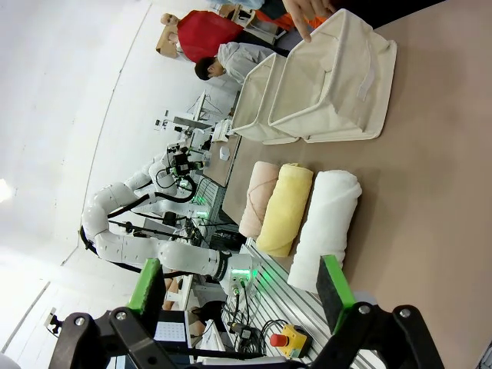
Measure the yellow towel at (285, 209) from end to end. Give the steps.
Actual span ≈ 21.3 cm
Opposite edges: (271, 255), (299, 165)
Apparent span = √((299 − 271)² + (255 − 165)²) = 94 px
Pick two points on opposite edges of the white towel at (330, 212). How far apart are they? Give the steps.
Actual span ≈ 20.8 cm
Opposite edges: (309, 290), (343, 170)
Apparent span = √((343 − 309)² + (290 − 170)²) = 125 px
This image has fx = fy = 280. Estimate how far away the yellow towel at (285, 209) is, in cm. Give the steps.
Depth = focal length × actual span / apparent span = 280 × 21.3 / 94 = 63.4 cm
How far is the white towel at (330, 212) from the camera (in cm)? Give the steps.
Depth = focal length × actual span / apparent span = 280 × 20.8 / 125 = 46.6 cm
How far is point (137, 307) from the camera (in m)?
0.099
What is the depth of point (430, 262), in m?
0.306
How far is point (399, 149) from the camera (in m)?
0.412
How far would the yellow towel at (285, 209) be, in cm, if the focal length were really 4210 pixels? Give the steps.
Depth = focal length × actual span / apparent span = 4210 × 21.3 / 94 = 954.0 cm
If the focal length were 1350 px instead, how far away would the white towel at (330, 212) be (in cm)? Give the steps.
Depth = focal length × actual span / apparent span = 1350 × 20.8 / 125 = 224.6 cm
